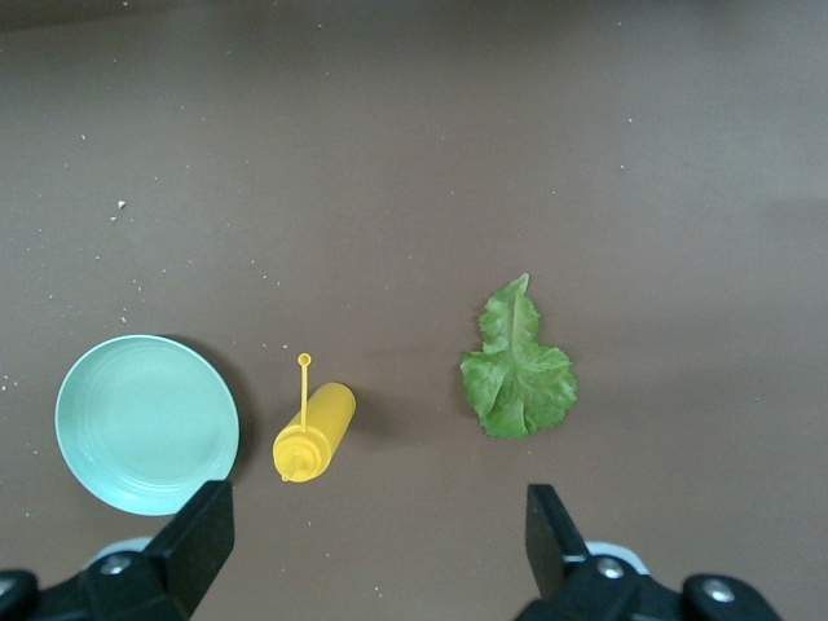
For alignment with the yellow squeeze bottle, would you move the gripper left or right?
left
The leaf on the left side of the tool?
nope
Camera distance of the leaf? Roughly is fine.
523 millimeters
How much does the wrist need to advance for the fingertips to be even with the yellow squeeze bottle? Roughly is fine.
220 millimeters
